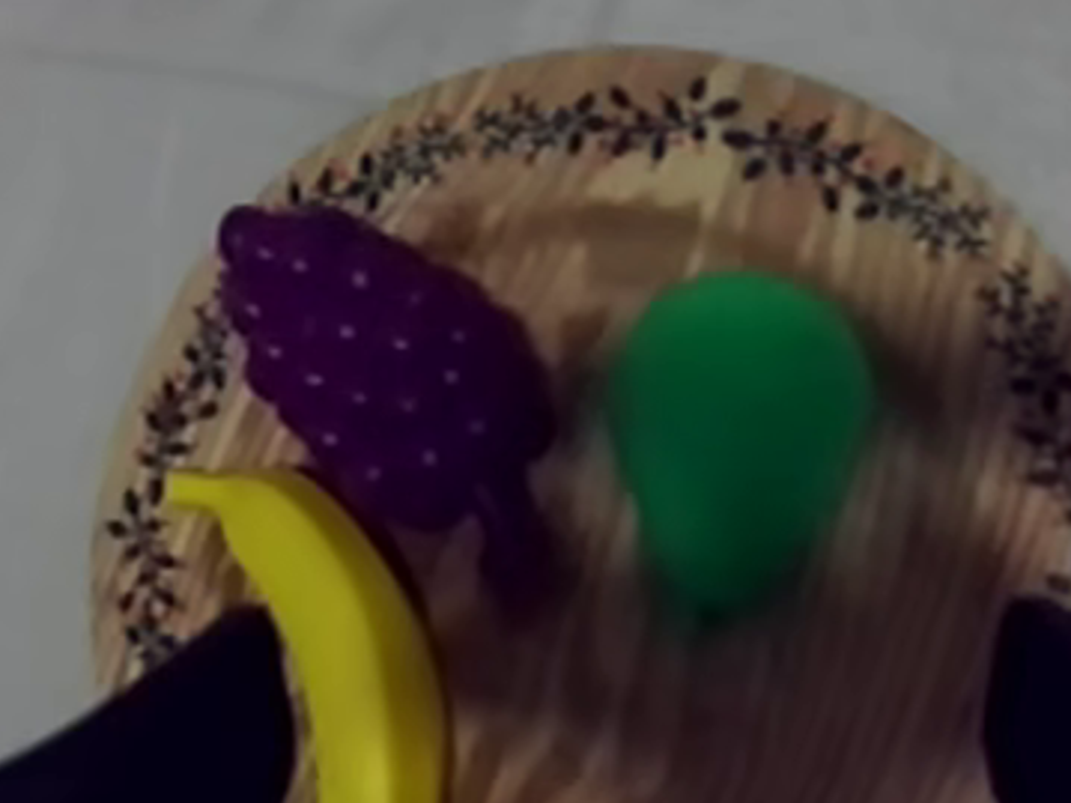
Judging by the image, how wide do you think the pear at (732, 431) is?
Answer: 5.9 centimeters.
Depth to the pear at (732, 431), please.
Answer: 25.6 centimeters.
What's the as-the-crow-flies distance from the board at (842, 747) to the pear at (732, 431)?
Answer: 9.3 centimeters.
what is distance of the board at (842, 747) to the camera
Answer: 28.6 centimeters.
